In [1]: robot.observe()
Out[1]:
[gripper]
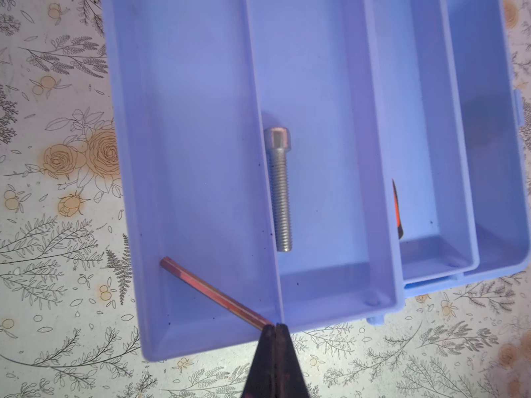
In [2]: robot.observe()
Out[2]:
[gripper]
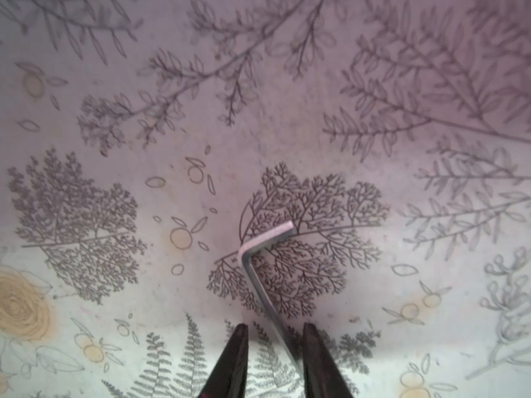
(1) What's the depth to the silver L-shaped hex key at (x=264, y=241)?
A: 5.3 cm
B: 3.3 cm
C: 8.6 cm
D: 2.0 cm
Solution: C
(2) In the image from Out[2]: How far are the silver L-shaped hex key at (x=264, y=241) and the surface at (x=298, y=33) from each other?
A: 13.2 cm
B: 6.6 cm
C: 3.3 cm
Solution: B
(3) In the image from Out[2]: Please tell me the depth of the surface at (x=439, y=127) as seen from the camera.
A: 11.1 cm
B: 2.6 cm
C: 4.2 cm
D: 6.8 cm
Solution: D
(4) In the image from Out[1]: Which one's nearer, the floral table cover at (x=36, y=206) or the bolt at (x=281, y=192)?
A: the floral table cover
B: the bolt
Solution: B
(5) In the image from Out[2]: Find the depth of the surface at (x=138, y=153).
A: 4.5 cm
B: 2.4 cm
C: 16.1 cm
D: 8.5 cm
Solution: D
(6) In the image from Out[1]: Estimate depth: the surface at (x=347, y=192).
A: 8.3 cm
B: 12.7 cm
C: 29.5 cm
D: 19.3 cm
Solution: B
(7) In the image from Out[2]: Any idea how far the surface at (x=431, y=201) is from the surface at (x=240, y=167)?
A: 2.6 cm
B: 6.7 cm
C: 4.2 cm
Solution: B
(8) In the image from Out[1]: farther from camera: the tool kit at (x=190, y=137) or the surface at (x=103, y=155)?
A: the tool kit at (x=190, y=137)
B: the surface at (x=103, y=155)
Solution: B
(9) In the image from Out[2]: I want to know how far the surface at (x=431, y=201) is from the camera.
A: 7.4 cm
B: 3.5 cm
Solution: A
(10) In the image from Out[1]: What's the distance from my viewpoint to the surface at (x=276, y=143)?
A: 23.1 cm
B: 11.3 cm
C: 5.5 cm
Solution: B
